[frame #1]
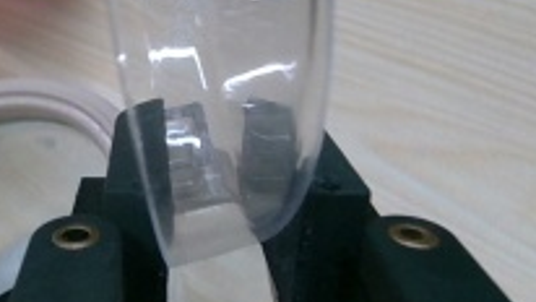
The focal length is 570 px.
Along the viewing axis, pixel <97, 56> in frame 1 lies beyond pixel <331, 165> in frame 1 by 186 mm.
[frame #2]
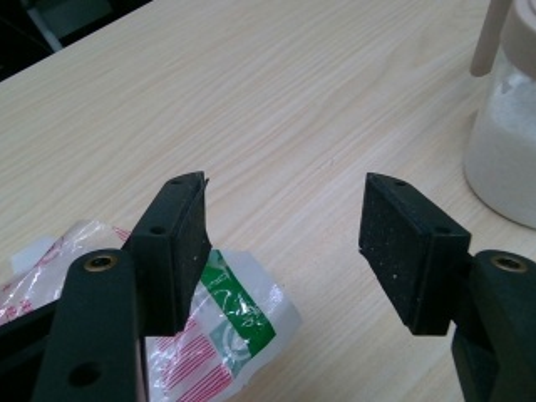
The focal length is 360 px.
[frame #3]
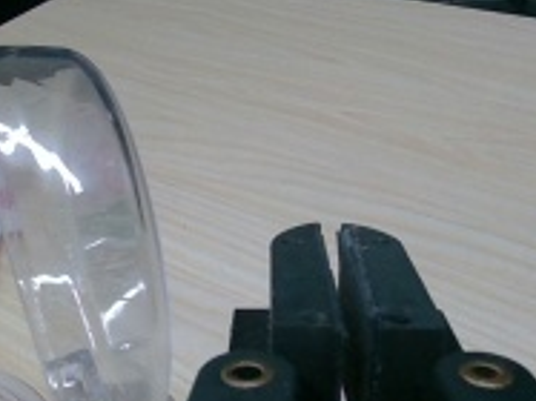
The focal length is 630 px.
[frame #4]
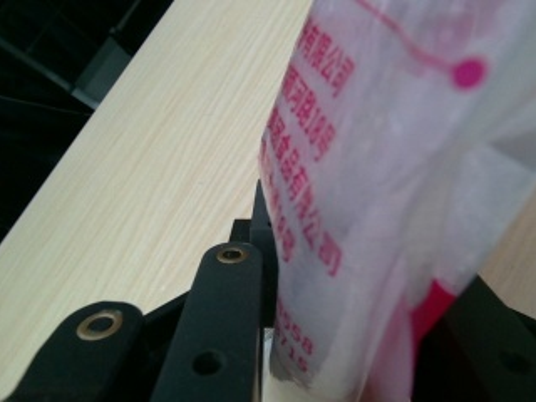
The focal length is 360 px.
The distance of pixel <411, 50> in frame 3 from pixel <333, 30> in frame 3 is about 72 mm.
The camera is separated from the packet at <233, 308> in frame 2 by 138 mm.
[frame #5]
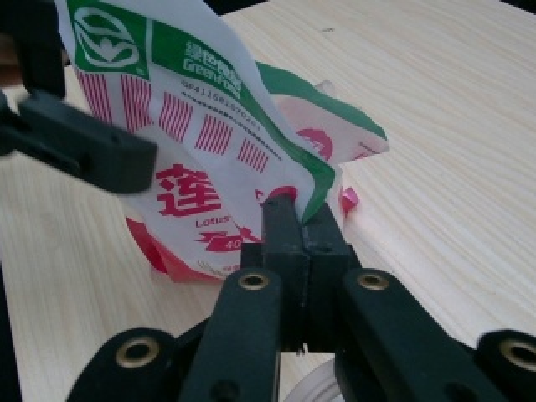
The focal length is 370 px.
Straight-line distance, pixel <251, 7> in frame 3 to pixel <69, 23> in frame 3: 168 mm.
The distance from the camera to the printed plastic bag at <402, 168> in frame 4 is 52 mm.
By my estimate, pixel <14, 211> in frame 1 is 223 mm from the camera.
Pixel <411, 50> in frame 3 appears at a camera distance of 456 mm.
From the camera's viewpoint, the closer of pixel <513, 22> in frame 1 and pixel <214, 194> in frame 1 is pixel <214, 194> in frame 1.
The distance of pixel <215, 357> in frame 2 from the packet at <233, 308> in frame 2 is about 18 mm.
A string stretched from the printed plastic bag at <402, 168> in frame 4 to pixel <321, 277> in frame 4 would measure 24 mm.
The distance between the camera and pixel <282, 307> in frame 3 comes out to 80 mm.
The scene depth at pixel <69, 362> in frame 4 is 55 mm.
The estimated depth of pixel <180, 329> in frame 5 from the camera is 218 mm.
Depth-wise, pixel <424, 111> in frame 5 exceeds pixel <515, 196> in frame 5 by 63 mm.
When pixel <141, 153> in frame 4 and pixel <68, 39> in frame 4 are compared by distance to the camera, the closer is pixel <141, 153> in frame 4.
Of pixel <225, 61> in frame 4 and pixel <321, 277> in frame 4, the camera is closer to pixel <321, 277> in frame 4.
